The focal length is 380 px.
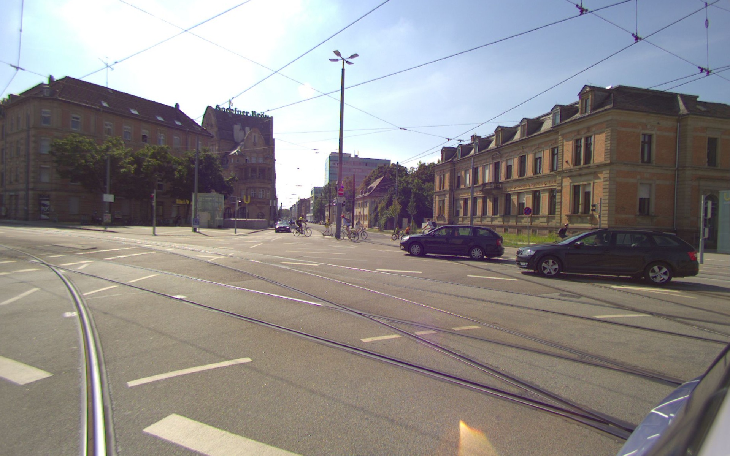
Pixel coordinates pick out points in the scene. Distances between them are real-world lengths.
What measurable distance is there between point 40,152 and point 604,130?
63918mm

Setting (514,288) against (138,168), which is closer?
(514,288)

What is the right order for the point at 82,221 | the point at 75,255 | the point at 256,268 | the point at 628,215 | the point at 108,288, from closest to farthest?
the point at 108,288 < the point at 256,268 < the point at 75,255 < the point at 628,215 < the point at 82,221

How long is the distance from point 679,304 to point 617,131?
95.6 feet

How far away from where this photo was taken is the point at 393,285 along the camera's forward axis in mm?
8750

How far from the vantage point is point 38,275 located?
8669mm

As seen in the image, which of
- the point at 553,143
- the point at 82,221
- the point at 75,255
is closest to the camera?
the point at 75,255

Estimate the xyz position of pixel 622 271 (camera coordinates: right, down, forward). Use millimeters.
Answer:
(7288, 1288, 10493)

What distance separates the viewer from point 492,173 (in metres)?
49.4

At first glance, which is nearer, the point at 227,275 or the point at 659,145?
the point at 227,275

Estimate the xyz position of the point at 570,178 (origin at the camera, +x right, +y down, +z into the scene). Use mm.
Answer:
(19613, -4068, 35233)

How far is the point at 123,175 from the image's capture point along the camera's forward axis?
47401 millimetres

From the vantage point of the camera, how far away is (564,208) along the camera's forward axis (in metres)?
35.8

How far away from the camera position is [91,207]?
172ft

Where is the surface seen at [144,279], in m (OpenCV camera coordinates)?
(-4.85, 1.21, 8.48)

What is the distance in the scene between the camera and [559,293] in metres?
8.12

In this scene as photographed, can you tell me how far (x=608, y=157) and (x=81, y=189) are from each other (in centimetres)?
6180

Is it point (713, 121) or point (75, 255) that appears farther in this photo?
point (713, 121)

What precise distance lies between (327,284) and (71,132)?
57.7 m

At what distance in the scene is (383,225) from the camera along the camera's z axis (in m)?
63.7

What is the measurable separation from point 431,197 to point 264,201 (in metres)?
33.7

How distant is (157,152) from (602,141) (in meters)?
52.1

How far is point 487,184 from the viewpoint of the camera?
48393 mm
